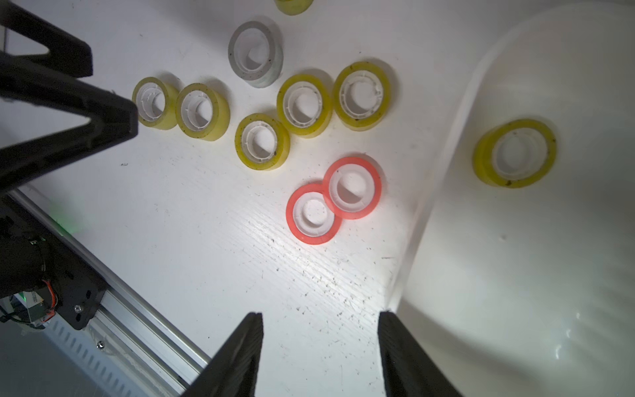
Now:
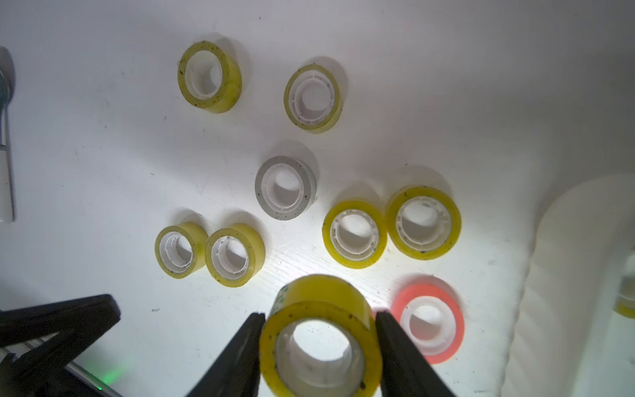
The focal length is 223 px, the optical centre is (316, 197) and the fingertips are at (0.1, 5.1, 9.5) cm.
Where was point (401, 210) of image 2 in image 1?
[345, 82]
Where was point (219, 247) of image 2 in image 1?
[189, 105]
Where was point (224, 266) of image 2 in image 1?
[191, 121]
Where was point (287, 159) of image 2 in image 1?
[260, 25]
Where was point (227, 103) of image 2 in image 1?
out of view
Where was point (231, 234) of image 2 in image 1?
[201, 88]
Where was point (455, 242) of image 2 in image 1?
[384, 115]
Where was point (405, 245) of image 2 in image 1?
[343, 112]
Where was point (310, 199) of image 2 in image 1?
[272, 65]
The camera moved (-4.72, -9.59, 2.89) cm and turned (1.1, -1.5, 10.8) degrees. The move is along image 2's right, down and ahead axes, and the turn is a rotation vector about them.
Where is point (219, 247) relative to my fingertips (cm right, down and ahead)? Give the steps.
In image 1: (189, 105)
Lens distortion: small, but non-square pixels can throw off triangulation
Estimated depth ≈ 19.2 cm
Right of the camera ≈ -8.3 cm
Down from the camera ≈ 4.0 cm
Offset = (right, down, depth) - fingertips = (-8.3, 4.0, 19.2) - (0.1, 5.1, 9.5) = (-8.4, -1.1, 9.7) cm
Would the fingertips close on that exact spot? no
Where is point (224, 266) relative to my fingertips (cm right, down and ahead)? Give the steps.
In image 1: (191, 121)
Lens distortion: small, but non-square pixels can throw off triangulation
Estimated depth ≈ 19.1 cm
Right of the camera ≈ -7.9 cm
Down from the camera ≈ 5.5 cm
Offset = (right, down, depth) - fingertips = (-7.9, 5.5, 19.1) - (0.1, 5.1, 9.5) = (-8.0, 0.4, 9.6) cm
Would the fingertips close on that exact spot? no
